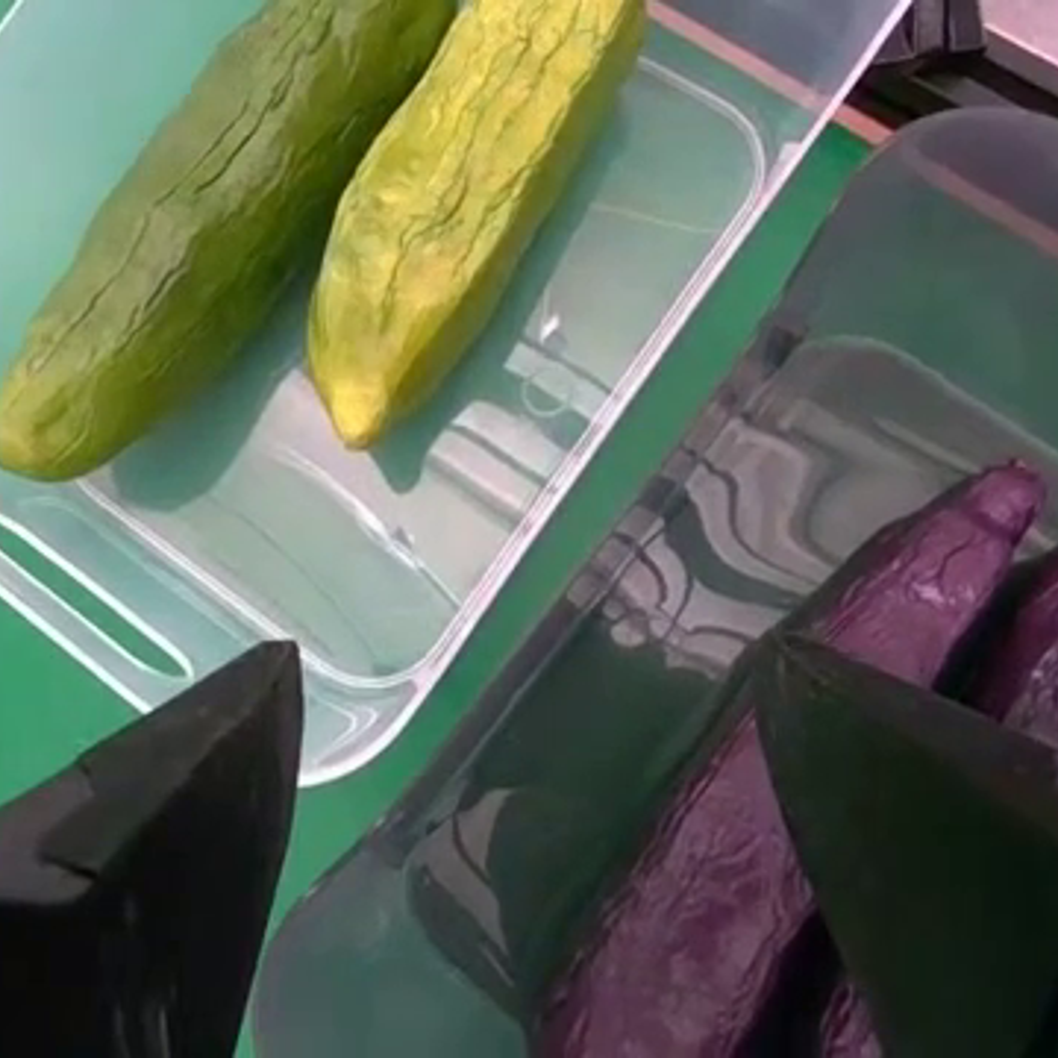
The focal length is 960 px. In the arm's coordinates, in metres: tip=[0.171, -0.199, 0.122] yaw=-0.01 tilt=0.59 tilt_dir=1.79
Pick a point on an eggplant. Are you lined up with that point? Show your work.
Eggplant: at (665, 988)
Going straight down, the gripper lands at: (544, 707)
Offset right in the image ~ 0.022 m
Offset up in the image ~ -0.052 m
Image right, in the arm's axes = (cos(yaw), sin(yaw)) = (cos(-0.01), sin(-0.01)) = (1.000, -0.010)
Image up, in the arm's axes = (-sin(yaw), cos(yaw)) = (0.010, 1.000)
Move = offset right * image right + offset up * image up = 0.022 * (1.000, -0.010) + (-0.052) * (0.010, 1.000) = (0.021, -0.052) m
Target = tip + move = (0.171, -0.199) + (0.021, -0.052) = (0.192, -0.251) m
Distance to move = sqrt(0.021**2 + (-0.052)**2) = 0.056 m
Lined up (within 0.02 m)? 0.056 >= 0.02, so no
